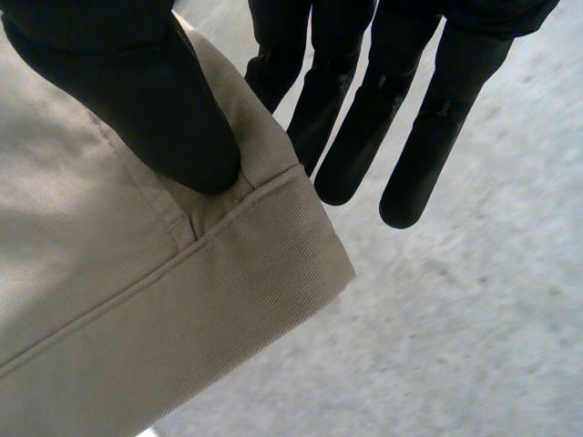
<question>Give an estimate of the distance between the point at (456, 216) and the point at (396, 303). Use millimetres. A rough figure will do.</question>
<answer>They're about 193mm apart.</answer>
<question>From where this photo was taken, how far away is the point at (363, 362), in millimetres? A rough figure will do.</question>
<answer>It's about 622mm away.</answer>
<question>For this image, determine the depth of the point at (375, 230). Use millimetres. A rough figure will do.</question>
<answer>672mm or so.</answer>
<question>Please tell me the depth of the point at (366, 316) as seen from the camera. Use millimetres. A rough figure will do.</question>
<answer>639mm or so.</answer>
